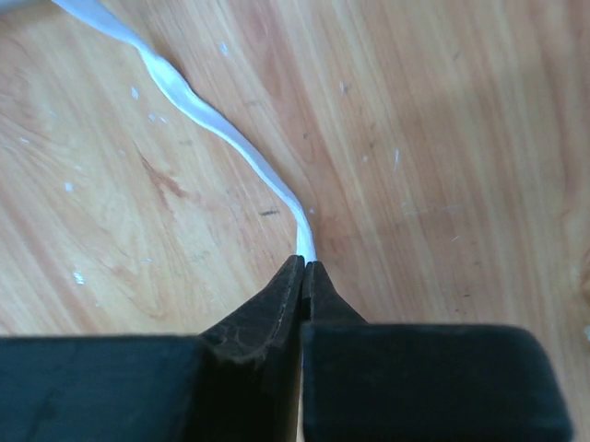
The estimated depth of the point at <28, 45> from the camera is 0.157 meters.
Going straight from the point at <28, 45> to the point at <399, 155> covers 0.148 meters.
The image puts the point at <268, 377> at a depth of 0.062 meters.
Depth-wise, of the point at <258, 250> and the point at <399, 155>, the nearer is the point at <399, 155>.
